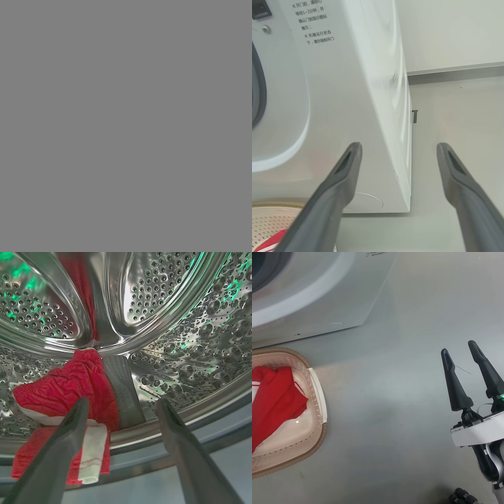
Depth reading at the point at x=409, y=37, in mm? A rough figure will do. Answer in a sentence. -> Looking through the camera, the point at x=409, y=37 is about 801 mm away.
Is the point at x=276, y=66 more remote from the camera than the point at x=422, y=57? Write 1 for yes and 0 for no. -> 0
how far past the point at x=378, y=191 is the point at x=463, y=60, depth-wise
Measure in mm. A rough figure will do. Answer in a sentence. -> The point at x=463, y=60 sits deeper in the scene than the point at x=378, y=191, by 424 mm.
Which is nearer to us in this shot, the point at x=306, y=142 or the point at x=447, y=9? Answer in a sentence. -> Of the point at x=306, y=142 and the point at x=447, y=9, the shallower in depth is the point at x=306, y=142.
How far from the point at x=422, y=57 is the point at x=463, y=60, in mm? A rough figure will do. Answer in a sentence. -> The 3D distance between the point at x=463, y=60 and the point at x=422, y=57 comes to 177 mm.
